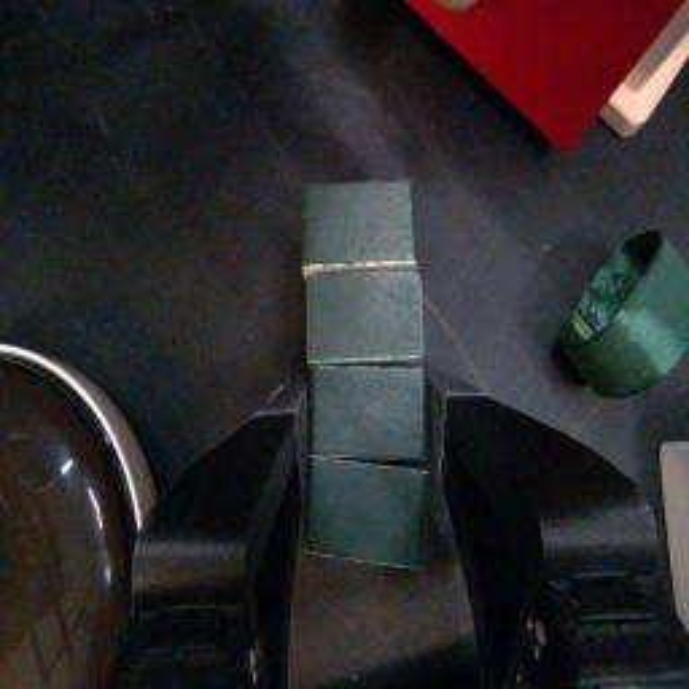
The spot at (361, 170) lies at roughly 177 millimetres from the camera.
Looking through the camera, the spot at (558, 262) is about 170 millimetres away.
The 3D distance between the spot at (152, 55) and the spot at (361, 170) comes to 105 millimetres.
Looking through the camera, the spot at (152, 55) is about 190 millimetres away.
